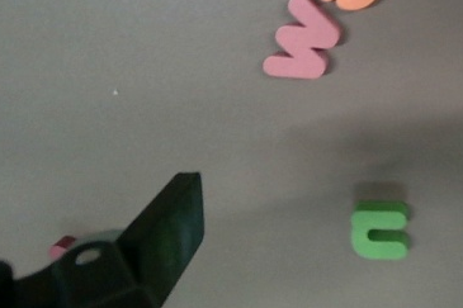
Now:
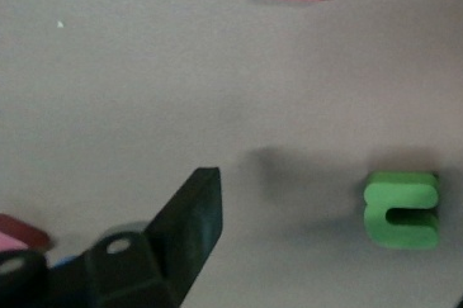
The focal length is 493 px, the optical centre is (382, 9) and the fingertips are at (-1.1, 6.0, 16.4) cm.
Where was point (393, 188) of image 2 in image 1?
[373, 214]
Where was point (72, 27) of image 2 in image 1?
[125, 94]
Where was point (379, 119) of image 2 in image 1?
[362, 162]
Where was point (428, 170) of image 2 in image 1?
[399, 199]
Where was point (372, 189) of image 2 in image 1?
[356, 215]
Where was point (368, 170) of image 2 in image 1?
[353, 200]
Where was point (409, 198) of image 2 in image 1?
[384, 222]
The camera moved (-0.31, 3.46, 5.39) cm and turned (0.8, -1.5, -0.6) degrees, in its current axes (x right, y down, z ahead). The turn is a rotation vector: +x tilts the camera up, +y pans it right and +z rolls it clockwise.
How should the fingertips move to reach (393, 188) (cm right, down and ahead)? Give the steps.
Match in image 1: (373, 214)
Lens distortion: small
Corrected for the turn = (373, 214) rotated by (-0.8, 1.5, 0.6) degrees = (384, 222)
Disparity in y = 222 − 188 = 34 px
Pixels from centre = 222 − 9 = 213 px
Depth = (focal length × move down − pixels from centre × move ahead) ÷ disparity = (493 × 3.46 − 213 × 5.39) ÷ 34 = (1705.78 − 1148.07) ÷ 34 = 557.71 ÷ 34 = 16.4 cm
Right of the camera = (x − centre x) × depth ÷ focal length = (393 − 382) × 16.4 ÷ 493 = 0.4 cm
Down from the camera = (y − centre y) × depth ÷ focal length = (188 − 9) × 16.4 ÷ 493 = 6.0 cm
From the fingertips = (right, down, depth) − fingertips = (0.4, 6.0, 16.4) − (-1.1, 6.0, 16.4) = (1.5, 0.0, 0.0) cm
Between the fingers? yes
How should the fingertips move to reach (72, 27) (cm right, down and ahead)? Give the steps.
Match in image 1: (125, 94)
Lens distortion: small
Corrected for the turn = (125, 94) rotated by (-0.8, 1.5, 0.6) degrees = (140, 97)
Disparity in y = 97 − 27 = 70 px
Pixels from centre = 97 − 9 = 88 px
Depth = (focal length × move down − pixels from centre × move ahead) ÷ disparity = (493 × 3.46 − 88 × 5.39) ÷ 70 = (1705.78 − 474.32) ÷ 70 = 1231.46 ÷ 70 = 17.6 cm
Right of the camera ≈ -11.2 cm
Down from the camera ≈ 0.6 cm
From the fingertips = (right, down, depth) − fingertips = (-11.2, 0.6, 17.6) − (-1.1, 6.0, 16.4) = (-10.1, -5.4, 1.2) cm
Between the fingers? no
